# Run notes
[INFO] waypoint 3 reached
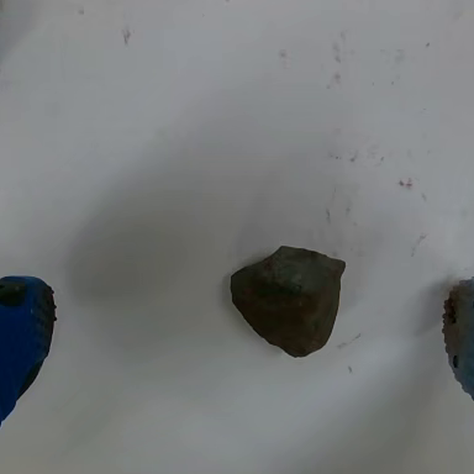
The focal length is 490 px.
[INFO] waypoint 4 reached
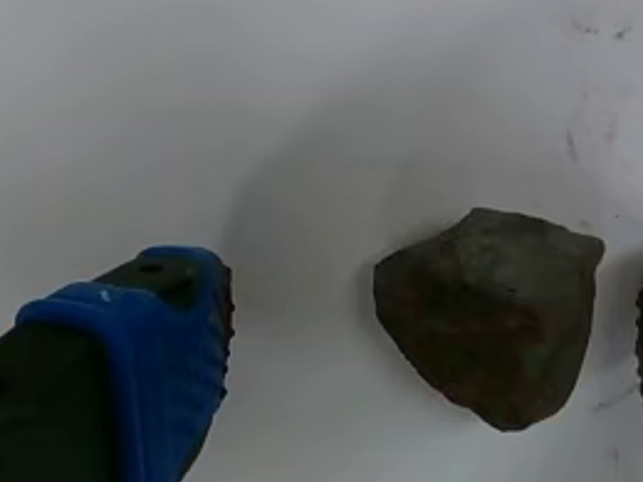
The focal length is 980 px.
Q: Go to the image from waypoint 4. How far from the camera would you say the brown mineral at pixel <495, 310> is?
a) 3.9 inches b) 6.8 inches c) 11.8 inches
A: a) 3.9 inches
